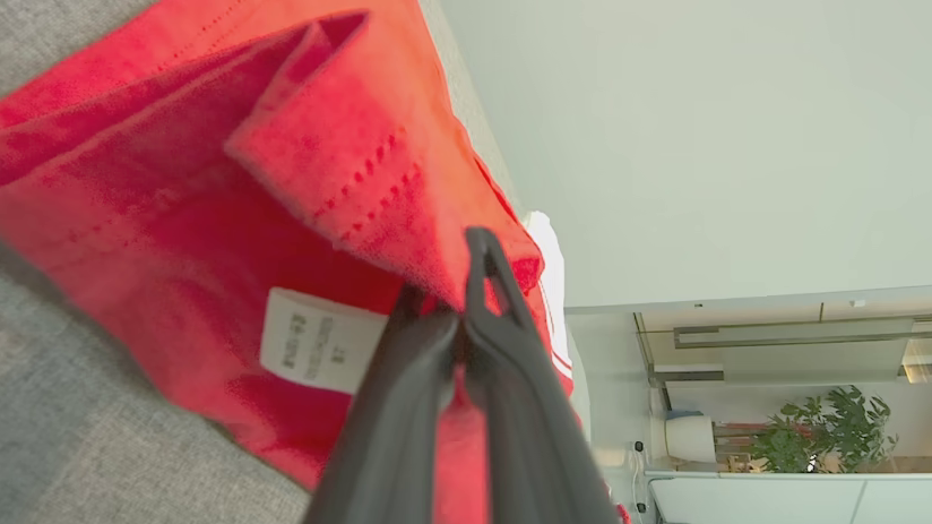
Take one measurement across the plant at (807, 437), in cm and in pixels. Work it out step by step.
Real size ≈ 90.4 cm
Edge pixels: (754, 449), (885, 421)
Size in pixels = sqrt((885 - 754)^2 + (449 - 421)^2) = 134 px
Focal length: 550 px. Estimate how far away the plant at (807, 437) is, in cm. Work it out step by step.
Distance from the camera = focal length * real size / size in pixels = 550 * 90.4 / 134 = 371.0 cm
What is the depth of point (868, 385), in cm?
369.2
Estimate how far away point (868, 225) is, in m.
0.708
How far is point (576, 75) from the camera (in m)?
0.668
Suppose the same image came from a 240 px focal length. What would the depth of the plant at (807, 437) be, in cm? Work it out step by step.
Distance from the camera = focal length * real size / size in pixels = 240 * 90.4 / 134 = 161.9 cm
